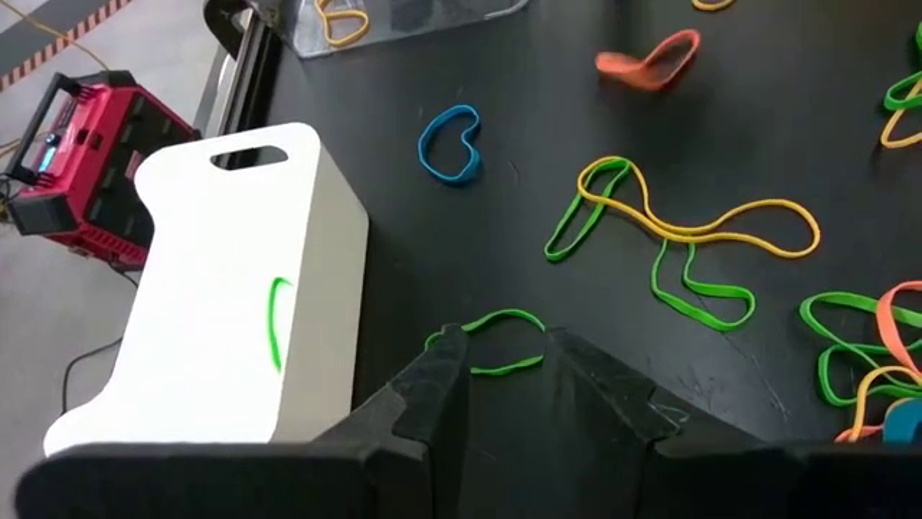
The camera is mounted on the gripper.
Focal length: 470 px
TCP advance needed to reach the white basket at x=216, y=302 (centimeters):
20
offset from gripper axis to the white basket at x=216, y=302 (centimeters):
left: 19; down: 8
